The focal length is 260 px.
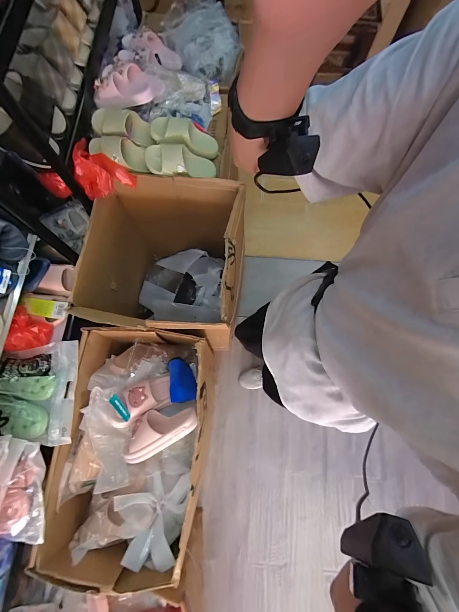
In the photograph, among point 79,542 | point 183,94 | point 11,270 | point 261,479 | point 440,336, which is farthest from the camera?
point 261,479

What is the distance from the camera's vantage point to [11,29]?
70.5cm

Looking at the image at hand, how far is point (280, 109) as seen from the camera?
0.711 feet

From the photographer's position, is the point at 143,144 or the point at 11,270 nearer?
the point at 11,270

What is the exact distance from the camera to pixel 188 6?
3.781ft

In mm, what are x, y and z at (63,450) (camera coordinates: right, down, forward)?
(-510, 445, 810)

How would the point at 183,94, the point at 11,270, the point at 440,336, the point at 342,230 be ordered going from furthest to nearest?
the point at 342,230
the point at 183,94
the point at 11,270
the point at 440,336

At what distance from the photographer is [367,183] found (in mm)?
371

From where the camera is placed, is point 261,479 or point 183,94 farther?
point 261,479

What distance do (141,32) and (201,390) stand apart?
1.500 m

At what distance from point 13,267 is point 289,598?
6.109 ft

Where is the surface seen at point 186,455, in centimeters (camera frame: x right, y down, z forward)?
(-14.8, 51.7, 91.3)

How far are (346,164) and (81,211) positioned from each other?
36.22 inches

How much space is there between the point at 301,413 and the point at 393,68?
0.567 m

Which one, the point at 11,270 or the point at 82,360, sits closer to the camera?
the point at 11,270

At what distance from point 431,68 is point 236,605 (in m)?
2.034

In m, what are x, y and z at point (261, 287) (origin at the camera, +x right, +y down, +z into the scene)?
(0.209, -0.121, 1.720)

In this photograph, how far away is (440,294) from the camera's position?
9.07 inches

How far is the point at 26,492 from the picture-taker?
724 mm

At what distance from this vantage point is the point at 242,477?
1.446 meters

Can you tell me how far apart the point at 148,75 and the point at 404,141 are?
1.108 m

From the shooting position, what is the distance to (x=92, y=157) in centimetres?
84.5

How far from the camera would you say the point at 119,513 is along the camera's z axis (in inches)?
32.70
